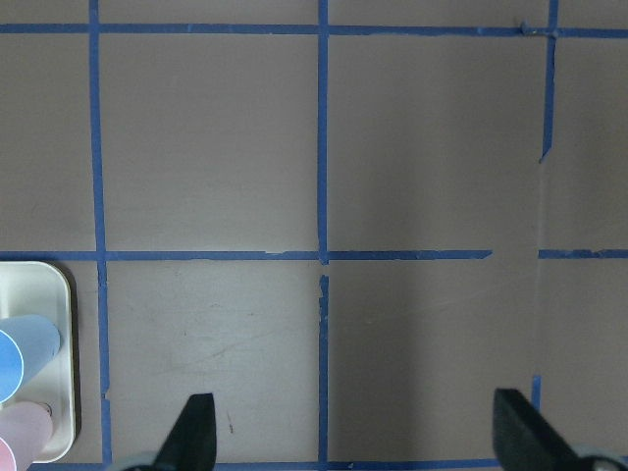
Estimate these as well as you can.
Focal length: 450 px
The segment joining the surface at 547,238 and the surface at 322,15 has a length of 13.5 in.
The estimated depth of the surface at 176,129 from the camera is 19.0 in.
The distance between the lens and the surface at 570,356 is 20.1 in.
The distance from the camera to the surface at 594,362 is 20.1 in.
